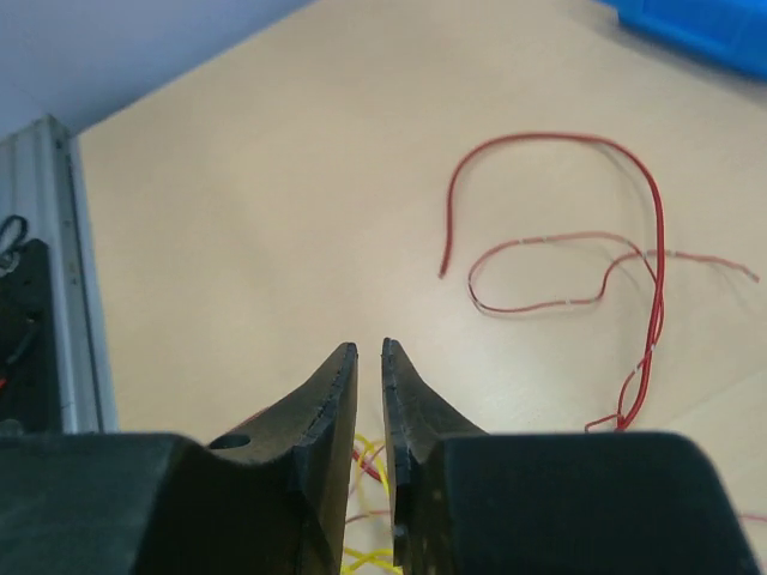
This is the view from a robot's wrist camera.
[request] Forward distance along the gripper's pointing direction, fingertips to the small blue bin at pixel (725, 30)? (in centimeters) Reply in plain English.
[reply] Along where the gripper points, the separation between its tips and the small blue bin at pixel (725, 30) is 22.7 centimeters.
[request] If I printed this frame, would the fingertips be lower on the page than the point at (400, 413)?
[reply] No.
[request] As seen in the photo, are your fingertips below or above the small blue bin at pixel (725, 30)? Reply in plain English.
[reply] In the photo, the fingertips are below the small blue bin at pixel (725, 30).
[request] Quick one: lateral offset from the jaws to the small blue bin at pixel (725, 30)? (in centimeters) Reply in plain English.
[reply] The left-right offset of the small blue bin at pixel (725, 30) with respect to the end effector is 21.6 centimeters right.
